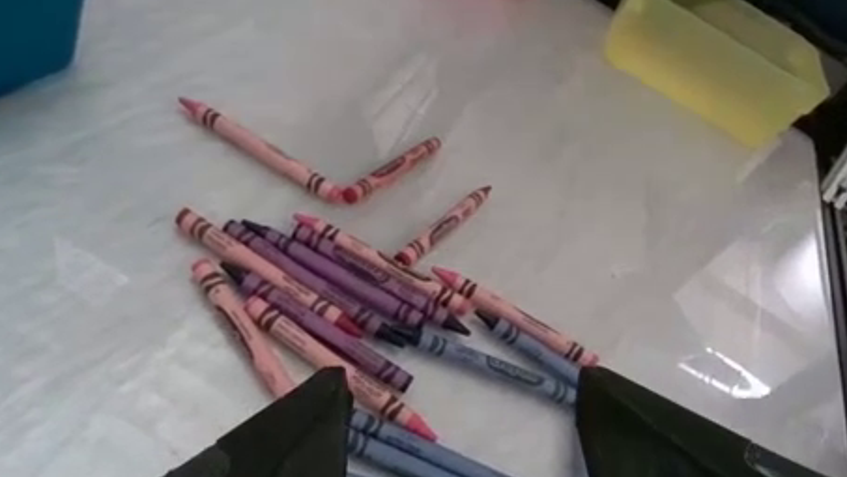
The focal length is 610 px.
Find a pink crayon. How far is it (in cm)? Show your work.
Pixel: (266, 154)
Edges: (181, 100), (339, 199)
Span in the image = sqrt((339 - 181)^2 + (199 - 100)^2) = 186 px
Actual span: about 9.4 cm
Depth = focal length * actual span / span in the image = 610 * 9.4 / 186 = 30.8 cm
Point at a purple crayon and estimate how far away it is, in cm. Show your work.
Pixel: (371, 361)
Edges: (221, 265), (408, 386)
Span in the image = sqrt((408 - 221)^2 + (386 - 265)^2) = 223 px
Actual span: about 9.3 cm
Depth = focal length * actual span / span in the image = 610 * 9.3 / 223 = 25.4 cm
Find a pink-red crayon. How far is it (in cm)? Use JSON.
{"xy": [432, 236], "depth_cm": 30.7}
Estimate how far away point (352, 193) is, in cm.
30.5
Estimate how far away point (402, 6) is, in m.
0.472
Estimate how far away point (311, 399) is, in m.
0.091
